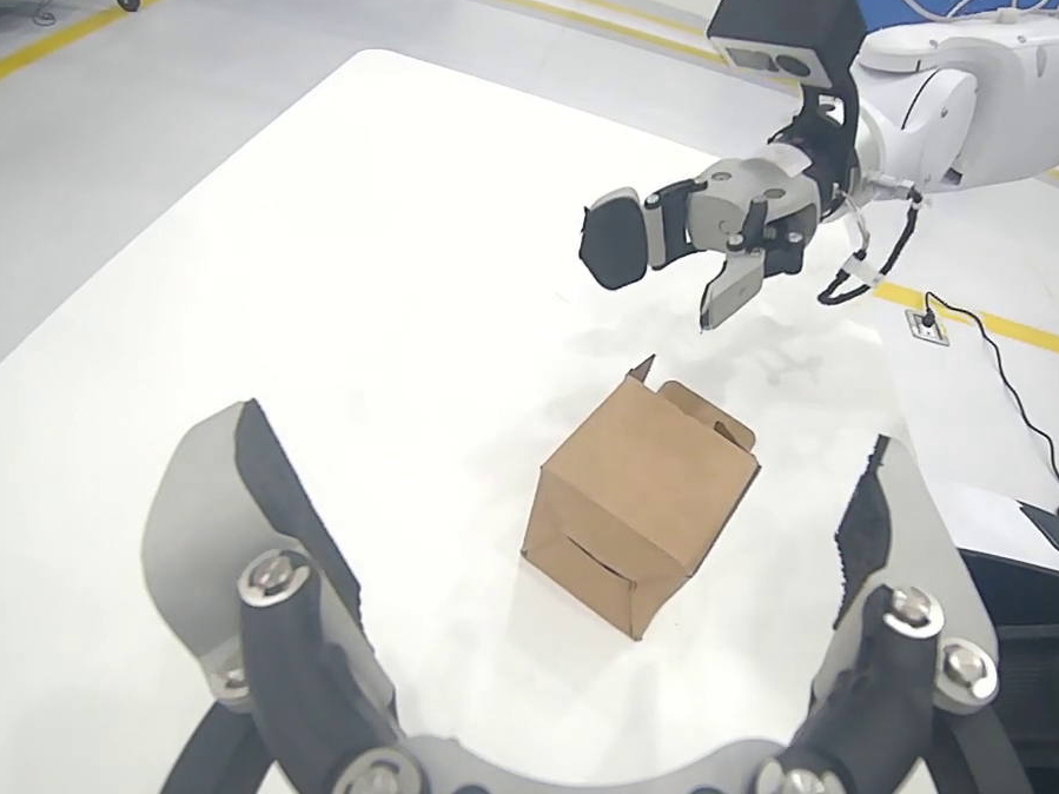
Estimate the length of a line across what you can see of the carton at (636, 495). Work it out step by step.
Physical size ≈ 7.7 cm
Edges: (563, 442), (709, 548)
Apparent size = √((709 − 563)² + (548 − 442)²) = 180 px
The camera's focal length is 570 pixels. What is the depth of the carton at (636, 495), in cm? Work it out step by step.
Depth = focal length × physical size ÷ apparent size = 570 × 7.7 ÷ 180 = 24.4 cm
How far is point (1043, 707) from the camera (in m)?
0.618
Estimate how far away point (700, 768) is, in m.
0.061
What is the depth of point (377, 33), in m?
2.114
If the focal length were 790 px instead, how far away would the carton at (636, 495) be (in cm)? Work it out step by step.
Depth = focal length × physical size ÷ apparent size = 790 × 7.7 ÷ 180 = 33.8 cm
